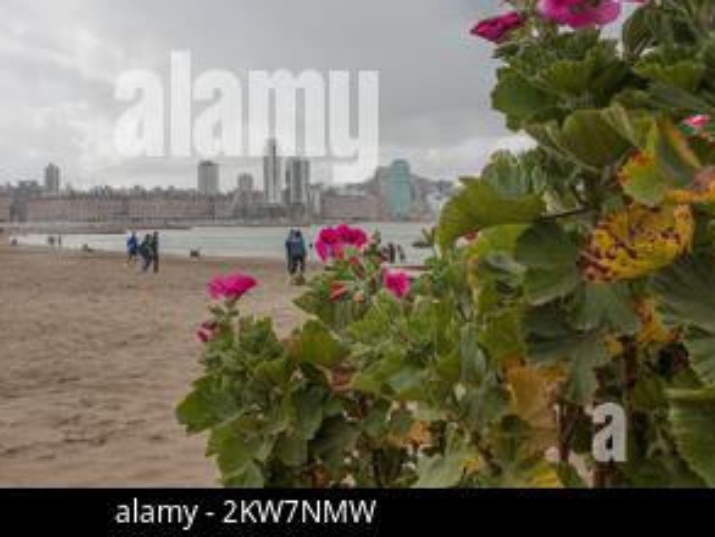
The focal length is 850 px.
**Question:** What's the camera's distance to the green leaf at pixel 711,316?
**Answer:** Looks like 512 millimetres.

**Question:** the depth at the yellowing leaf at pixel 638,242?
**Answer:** Roughly 531 millimetres.

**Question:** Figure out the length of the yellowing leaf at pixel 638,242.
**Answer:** Around 72 millimetres, longest side.

